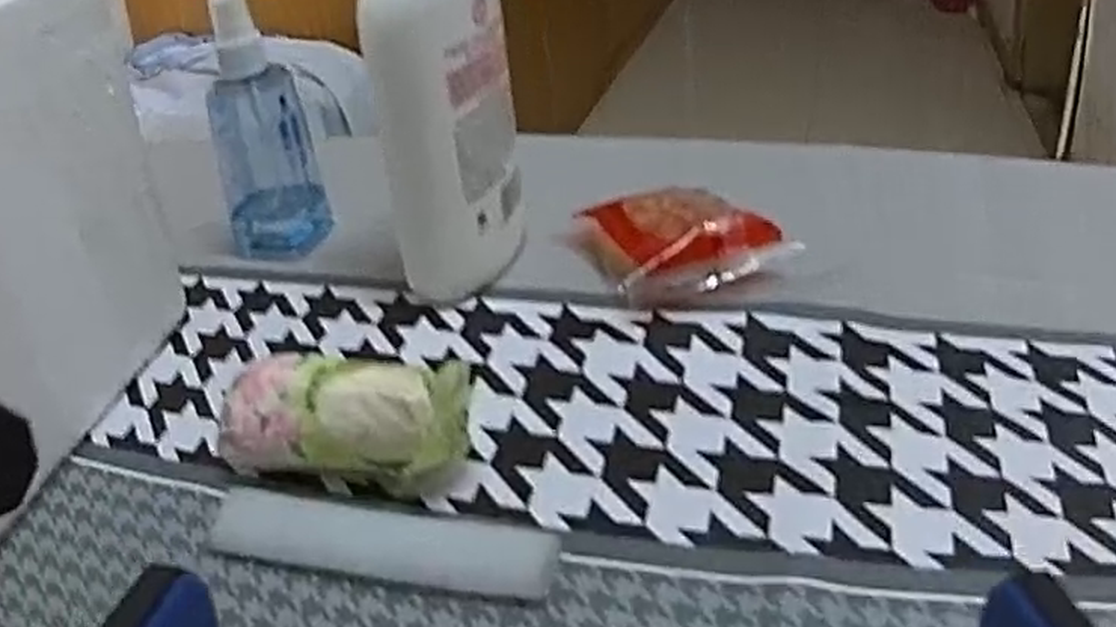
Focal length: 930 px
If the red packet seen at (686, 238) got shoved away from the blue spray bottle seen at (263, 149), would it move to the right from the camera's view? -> yes
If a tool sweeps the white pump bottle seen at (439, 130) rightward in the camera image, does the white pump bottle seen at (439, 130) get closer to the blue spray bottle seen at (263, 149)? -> no
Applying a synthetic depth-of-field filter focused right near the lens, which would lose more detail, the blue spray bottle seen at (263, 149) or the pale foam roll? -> the blue spray bottle
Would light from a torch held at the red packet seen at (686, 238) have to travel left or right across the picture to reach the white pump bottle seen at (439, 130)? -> left
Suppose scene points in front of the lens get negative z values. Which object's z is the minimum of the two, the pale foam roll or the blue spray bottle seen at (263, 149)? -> the blue spray bottle
